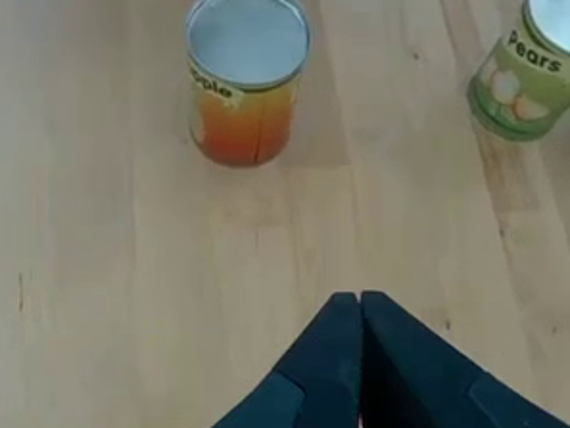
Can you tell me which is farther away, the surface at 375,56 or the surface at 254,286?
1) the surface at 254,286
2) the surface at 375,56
2)
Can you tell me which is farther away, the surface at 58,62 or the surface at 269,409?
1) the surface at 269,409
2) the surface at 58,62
2)
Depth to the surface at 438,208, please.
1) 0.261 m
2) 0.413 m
2)
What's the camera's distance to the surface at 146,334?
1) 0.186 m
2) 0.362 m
2)
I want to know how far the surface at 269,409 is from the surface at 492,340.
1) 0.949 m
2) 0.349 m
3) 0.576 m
2)
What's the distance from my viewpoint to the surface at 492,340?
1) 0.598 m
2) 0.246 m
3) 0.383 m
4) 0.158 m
3)
